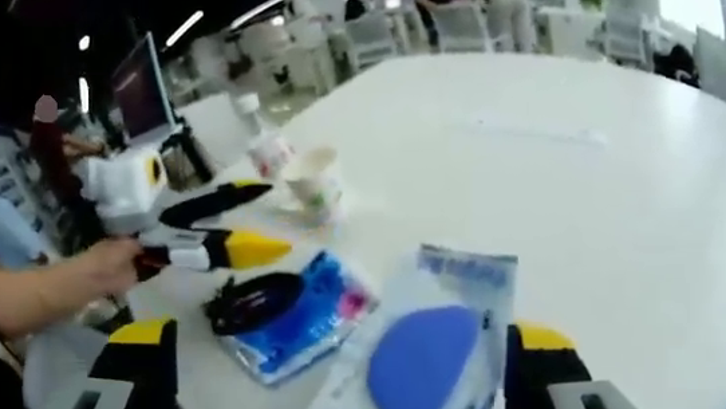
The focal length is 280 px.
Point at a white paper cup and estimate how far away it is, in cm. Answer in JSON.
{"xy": [312, 176], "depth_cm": 32.1}
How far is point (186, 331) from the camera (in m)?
0.293
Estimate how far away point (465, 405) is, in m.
0.151
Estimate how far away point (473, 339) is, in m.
0.187
